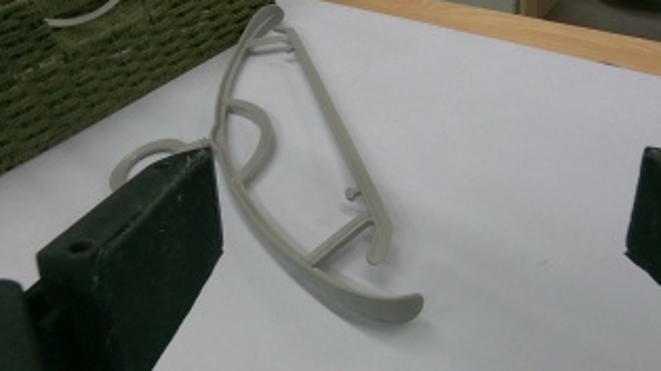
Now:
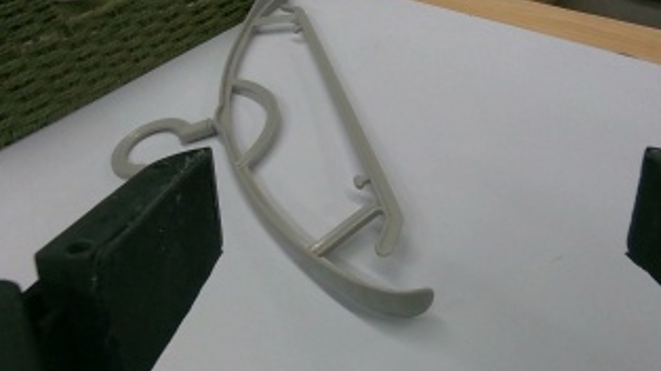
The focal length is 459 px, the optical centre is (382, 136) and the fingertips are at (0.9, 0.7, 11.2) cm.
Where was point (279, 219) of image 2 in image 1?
[273, 232]
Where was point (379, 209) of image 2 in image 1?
[370, 220]
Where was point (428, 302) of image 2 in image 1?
[418, 307]
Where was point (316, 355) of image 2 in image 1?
[310, 362]
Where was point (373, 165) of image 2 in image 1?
[364, 178]
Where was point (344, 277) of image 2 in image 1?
[336, 286]
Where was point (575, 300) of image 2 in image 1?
[568, 302]
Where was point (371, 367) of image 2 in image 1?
out of view
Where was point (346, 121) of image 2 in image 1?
[337, 136]
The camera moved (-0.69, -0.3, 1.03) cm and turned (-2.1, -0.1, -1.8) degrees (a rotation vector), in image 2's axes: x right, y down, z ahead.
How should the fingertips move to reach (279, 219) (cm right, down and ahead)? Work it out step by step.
Match in image 1: (273, 232)
Lens distortion: small
Corrected for the turn = (273, 232) rotated by (2.1, 0.1, 1.8) degrees = (272, 211)
Disparity in y = 211 - 219 = -8 px, too small to triangulate
Depth by eye ≈ 28.6 cm
Right of the camera = (x - centre x) × depth / focal length = (279 - 382) × 28.6 / 459 = -6.4 cm
Down from the camera = (y - centre y) × depth / focal length = (219 - 136) × 28.6 / 459 = 5.2 cm
From the fingertips = (right, down, depth) - fingertips = (-6.4, 5.2, 28.6) - (0.9, 0.7, 11.2) = (-7.3, 4.5, 17.4) cm
If I closed now, would that point be between the fingertips? no
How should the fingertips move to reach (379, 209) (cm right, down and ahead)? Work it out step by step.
Match in image 1: (370, 220)
Lens distortion: small, but there's too little parallax to triangulate reliably
Depth by eye ≈ 27.0 cm
Right of the camera = (x - centre x) × depth / focal length = (379 - 382) × 27.0 / 459 = -0.2 cm
Down from the camera = (y - centre y) × depth / focal length = (209 - 136) × 27.0 / 459 = 4.3 cm
From the fingertips = (right, down, depth) - fingertips = (-0.2, 4.3, 27.0) - (0.9, 0.7, 11.2) = (-1.1, 3.6, 15.8) cm
If I closed now, would that point be between the fingertips? no
